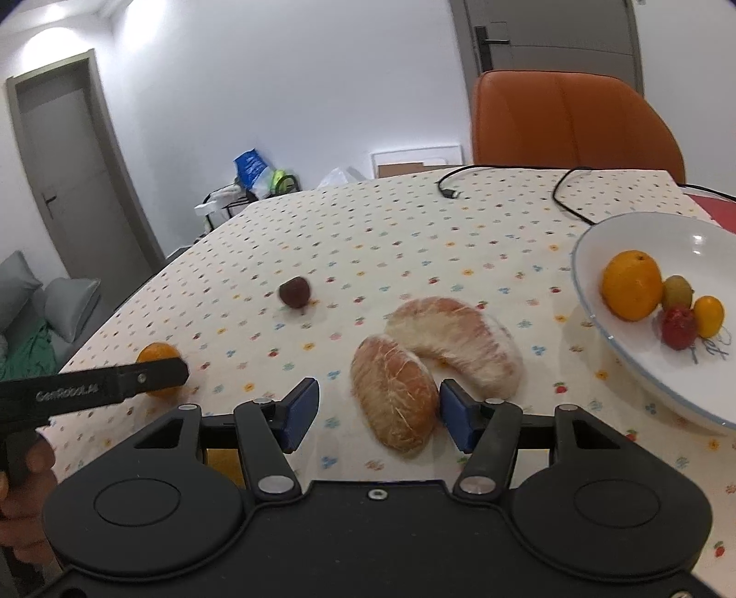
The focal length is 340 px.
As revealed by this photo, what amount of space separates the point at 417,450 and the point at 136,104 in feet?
9.355

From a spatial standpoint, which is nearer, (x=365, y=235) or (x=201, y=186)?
(x=365, y=235)

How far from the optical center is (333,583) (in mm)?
35

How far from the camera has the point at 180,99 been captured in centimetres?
166.1

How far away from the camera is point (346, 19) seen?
3.984 feet

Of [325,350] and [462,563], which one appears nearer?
[462,563]

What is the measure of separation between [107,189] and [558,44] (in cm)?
293.5

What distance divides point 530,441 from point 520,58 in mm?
1627

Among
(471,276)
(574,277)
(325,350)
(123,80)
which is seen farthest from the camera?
(123,80)

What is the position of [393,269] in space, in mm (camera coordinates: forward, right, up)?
(274, 12, 28)

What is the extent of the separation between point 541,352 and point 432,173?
1.177ft

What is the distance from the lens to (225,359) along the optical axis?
225 mm

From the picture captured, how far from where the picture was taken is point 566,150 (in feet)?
1.681

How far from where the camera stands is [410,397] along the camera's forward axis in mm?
138

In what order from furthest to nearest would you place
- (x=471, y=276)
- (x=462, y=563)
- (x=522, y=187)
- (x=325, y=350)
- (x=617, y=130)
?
(x=617, y=130) > (x=522, y=187) > (x=471, y=276) > (x=325, y=350) > (x=462, y=563)

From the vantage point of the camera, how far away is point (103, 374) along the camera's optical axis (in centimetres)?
12.8

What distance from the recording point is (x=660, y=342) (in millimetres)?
146

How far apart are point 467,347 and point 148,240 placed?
2.763m

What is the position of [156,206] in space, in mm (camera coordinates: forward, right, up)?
(2229, -1758, 773)

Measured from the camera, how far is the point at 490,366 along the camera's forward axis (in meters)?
0.159

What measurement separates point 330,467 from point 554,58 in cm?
167.4

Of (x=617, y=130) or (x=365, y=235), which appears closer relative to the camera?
(x=365, y=235)

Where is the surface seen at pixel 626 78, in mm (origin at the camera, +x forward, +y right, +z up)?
(981, 1119, 1017)
